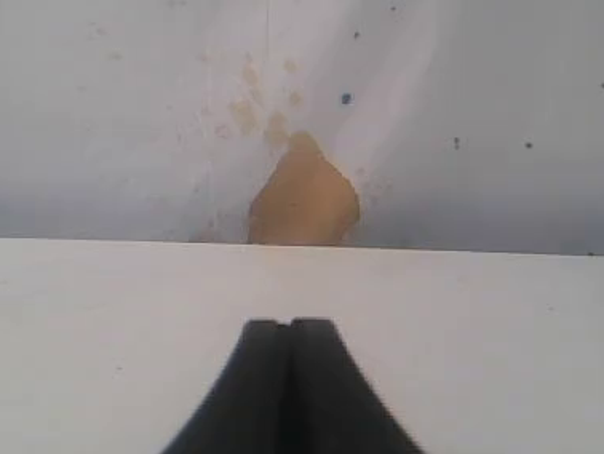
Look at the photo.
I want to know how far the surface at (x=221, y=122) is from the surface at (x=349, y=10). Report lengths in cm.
17.0 centimeters.
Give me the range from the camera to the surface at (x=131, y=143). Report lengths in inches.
31.5 inches.
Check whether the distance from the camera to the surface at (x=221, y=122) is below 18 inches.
Nope.
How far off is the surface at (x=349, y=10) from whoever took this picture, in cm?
75.3 centimeters.
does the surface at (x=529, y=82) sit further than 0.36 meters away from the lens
Yep.
